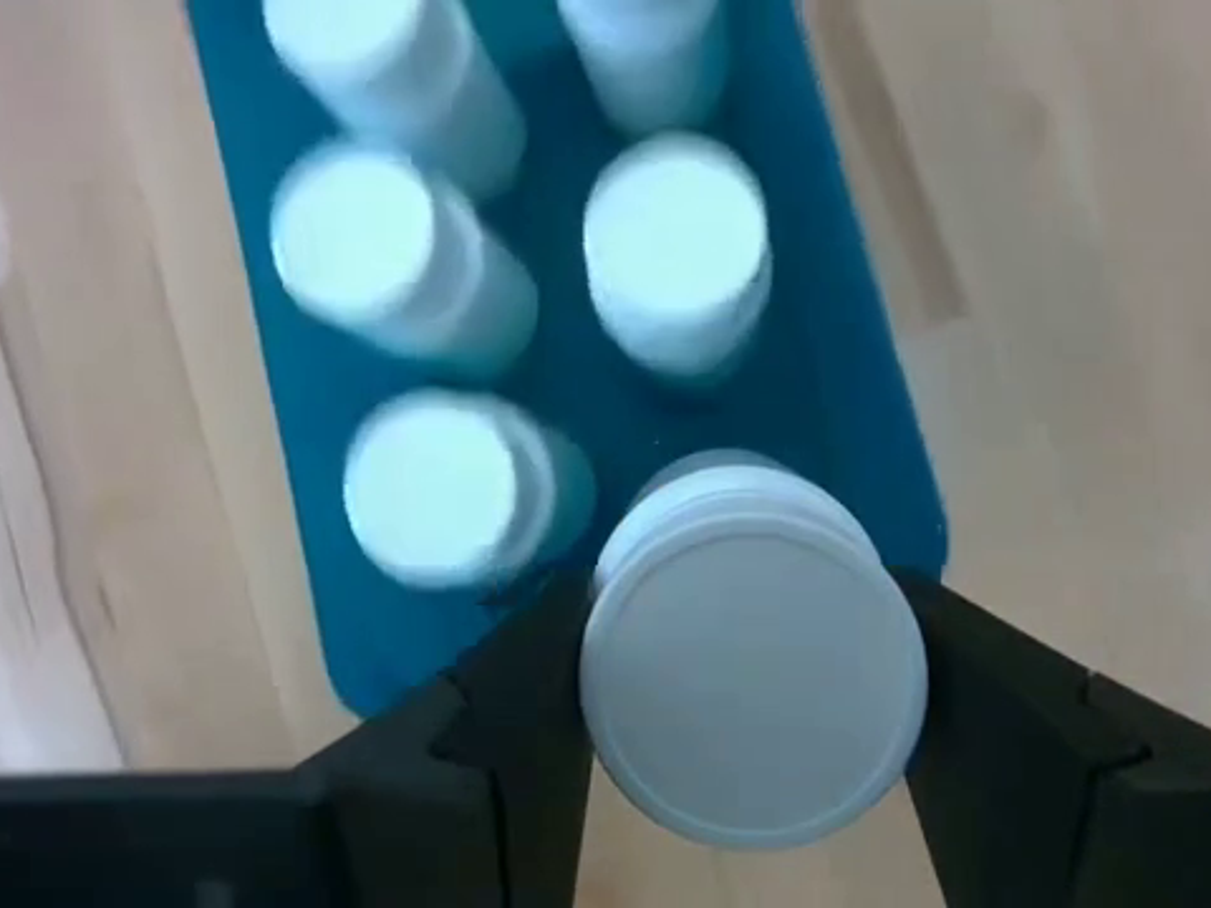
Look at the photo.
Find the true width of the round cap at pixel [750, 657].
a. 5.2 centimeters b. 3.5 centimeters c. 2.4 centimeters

b. 3.5 centimeters

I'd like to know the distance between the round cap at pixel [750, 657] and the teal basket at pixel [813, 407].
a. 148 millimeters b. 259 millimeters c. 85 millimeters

a. 148 millimeters

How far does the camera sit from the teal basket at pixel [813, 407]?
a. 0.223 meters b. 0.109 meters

a. 0.223 meters

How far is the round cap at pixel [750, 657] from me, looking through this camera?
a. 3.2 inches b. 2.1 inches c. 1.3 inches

a. 3.2 inches

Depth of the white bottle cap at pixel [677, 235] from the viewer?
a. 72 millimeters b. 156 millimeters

b. 156 millimeters

